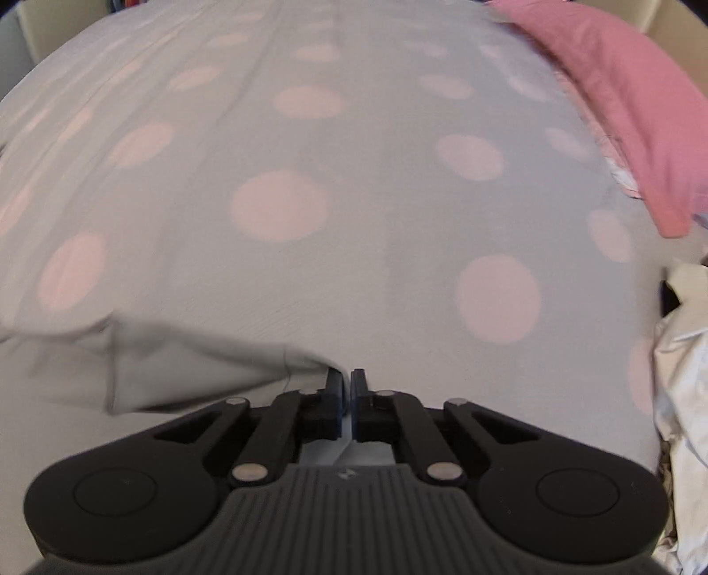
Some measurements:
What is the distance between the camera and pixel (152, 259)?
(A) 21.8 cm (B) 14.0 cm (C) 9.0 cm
(A)
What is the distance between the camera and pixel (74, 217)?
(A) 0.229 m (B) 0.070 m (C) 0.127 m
(A)
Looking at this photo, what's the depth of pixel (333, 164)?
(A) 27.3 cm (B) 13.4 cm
(A)
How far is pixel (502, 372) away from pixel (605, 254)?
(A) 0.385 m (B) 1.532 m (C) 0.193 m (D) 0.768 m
(C)
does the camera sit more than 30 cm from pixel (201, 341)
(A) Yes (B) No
(B)
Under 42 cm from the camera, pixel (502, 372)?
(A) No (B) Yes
(B)
